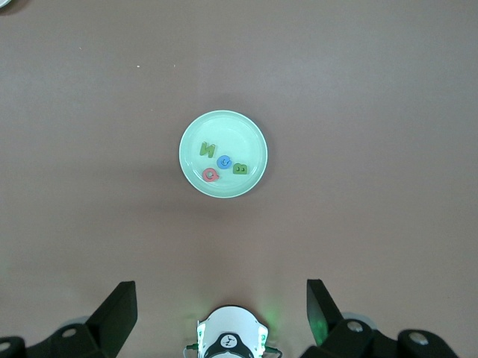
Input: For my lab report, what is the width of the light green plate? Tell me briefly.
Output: About 19.7 cm.
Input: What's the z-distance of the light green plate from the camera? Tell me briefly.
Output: It's 66.6 cm away.
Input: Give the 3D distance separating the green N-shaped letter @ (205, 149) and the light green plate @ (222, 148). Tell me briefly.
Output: I'd say 4.1 cm.
